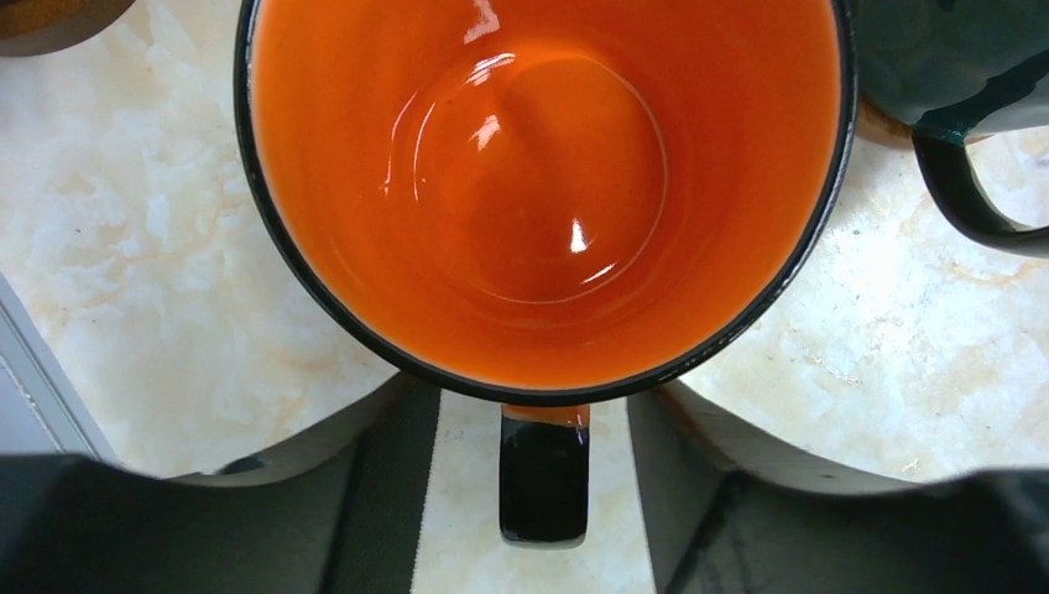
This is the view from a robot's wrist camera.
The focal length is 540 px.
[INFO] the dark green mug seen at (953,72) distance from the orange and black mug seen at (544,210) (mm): 102
